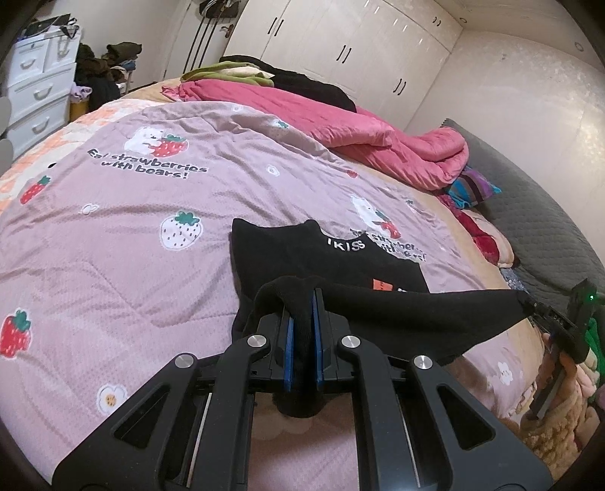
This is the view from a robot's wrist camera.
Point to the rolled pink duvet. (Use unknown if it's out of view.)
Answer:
(378,132)
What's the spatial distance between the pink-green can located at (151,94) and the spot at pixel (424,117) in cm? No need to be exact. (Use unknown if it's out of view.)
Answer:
unknown
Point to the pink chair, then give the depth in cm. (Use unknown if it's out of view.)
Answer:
unknown
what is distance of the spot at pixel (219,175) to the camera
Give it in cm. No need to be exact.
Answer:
41
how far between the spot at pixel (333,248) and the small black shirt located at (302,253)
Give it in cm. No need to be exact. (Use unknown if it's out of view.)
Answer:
8
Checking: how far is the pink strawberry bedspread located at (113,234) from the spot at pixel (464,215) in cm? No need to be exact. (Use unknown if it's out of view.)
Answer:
155
